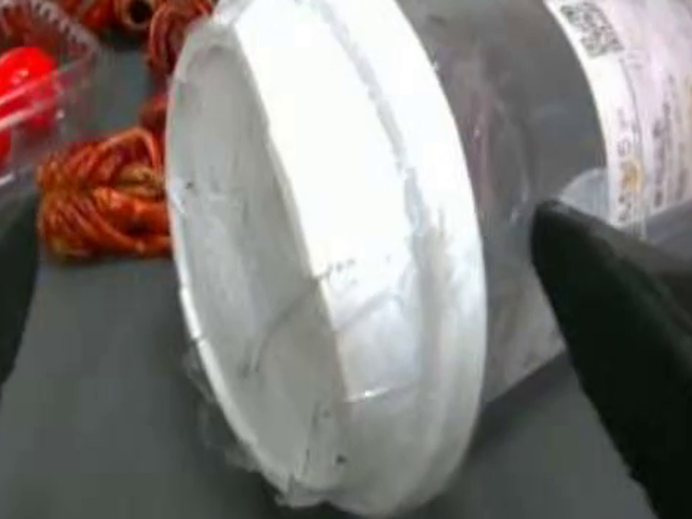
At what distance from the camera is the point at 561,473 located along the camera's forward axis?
6.85 inches

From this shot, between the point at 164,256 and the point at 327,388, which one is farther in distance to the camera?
the point at 164,256

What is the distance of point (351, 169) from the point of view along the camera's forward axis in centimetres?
12.2

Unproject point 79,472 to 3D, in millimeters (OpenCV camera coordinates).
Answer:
(-70, 42, 181)

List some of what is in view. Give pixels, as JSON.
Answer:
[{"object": "clear cup", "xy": [462, 185]}]

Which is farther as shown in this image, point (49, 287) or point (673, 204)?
point (49, 287)

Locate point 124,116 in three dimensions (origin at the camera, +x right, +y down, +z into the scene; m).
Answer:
(-0.098, -0.047, 0.304)

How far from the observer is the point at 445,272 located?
0.124m

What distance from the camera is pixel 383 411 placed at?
12.8 centimetres

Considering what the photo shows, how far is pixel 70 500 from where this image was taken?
0.174m

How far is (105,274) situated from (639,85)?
0.161 meters

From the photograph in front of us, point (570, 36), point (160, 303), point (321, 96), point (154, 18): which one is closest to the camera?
point (321, 96)

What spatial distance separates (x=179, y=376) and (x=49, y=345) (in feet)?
0.151

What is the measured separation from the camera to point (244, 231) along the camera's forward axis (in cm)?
14.9

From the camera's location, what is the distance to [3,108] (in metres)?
0.253

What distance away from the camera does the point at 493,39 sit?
0.144 metres

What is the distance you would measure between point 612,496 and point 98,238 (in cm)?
15.6

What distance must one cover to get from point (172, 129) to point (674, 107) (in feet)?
0.358
